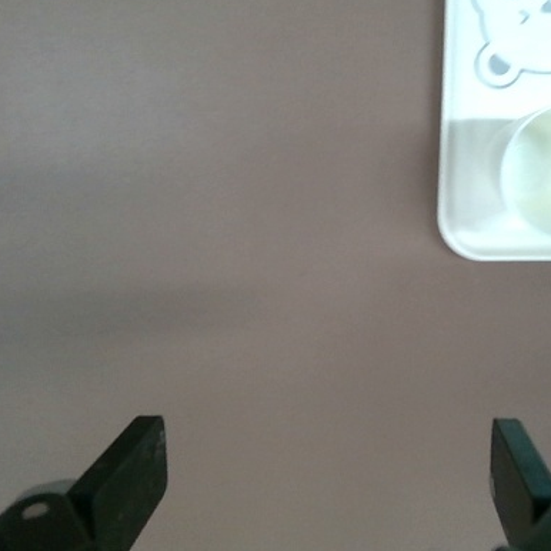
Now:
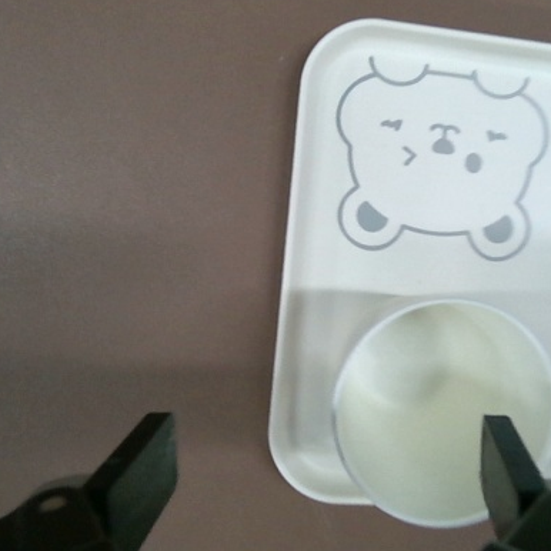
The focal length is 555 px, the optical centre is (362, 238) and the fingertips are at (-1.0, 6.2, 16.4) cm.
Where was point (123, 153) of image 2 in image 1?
[312, 40]
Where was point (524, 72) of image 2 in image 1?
out of view
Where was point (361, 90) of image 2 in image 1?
out of view
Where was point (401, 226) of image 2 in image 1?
[520, 69]
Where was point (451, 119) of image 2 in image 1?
out of view
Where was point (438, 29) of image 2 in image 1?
out of view
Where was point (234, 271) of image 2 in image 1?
[406, 112]
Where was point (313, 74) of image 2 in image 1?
out of view
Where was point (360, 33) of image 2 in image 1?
out of view
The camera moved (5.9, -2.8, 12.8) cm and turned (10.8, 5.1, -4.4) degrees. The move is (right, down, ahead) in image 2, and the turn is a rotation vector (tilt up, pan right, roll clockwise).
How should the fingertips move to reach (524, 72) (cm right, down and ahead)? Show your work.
Match in image 1: out of view, so can't triangulate
Depth by eye: about 26.8 cm
Right of the camera = (x - centre x) * depth / focal length = (524 - 362) * 26.8 / 555 = 7.8 cm
Down from the camera = (y - centre y) * depth / focal length = (72 - 238) * 26.8 / 555 = -8.0 cm
Offset = (right, down, depth) - fingertips = (7.8, -8.0, 26.8) - (-1.0, 6.2, 16.4) = (8.8, -14.2, 10.4) cm
Between the fingers? no
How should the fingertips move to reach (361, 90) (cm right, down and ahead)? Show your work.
Match in image 1: out of view, so can't triangulate
Depth by eye: about 25.8 cm
Right of the camera = (x - centre x) * depth / focal length = (361 - 362) * 25.8 / 555 = 0.0 cm
Down from the camera = (y - centre y) * depth / focal length = (90 - 238) * 25.8 / 555 = -6.9 cm
Offset = (right, down, depth) - fingertips = (0.0, -6.9, 25.8) - (-1.0, 6.2, 16.4) = (1.0, -13.1, 9.4) cm
Between the fingers? no
